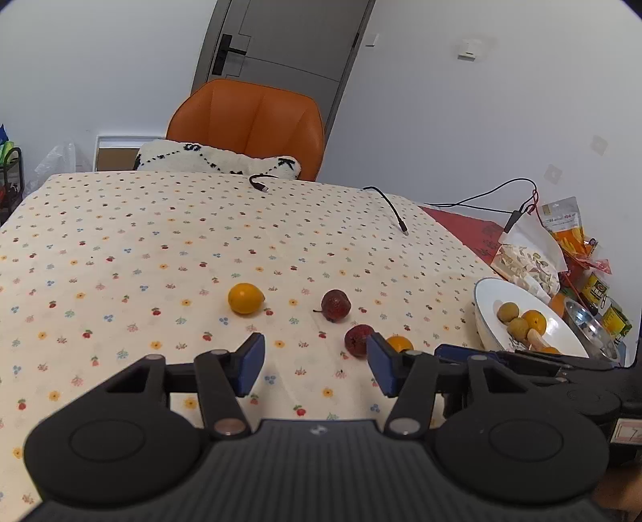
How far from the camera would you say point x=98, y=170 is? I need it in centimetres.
115.9 cm
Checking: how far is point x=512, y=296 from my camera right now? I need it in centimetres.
33.6 cm
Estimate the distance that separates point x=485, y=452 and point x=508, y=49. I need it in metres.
1.274 m
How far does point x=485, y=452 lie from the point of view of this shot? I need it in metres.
0.046 m
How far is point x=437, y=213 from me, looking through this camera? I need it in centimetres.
66.5 cm
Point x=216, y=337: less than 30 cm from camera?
yes
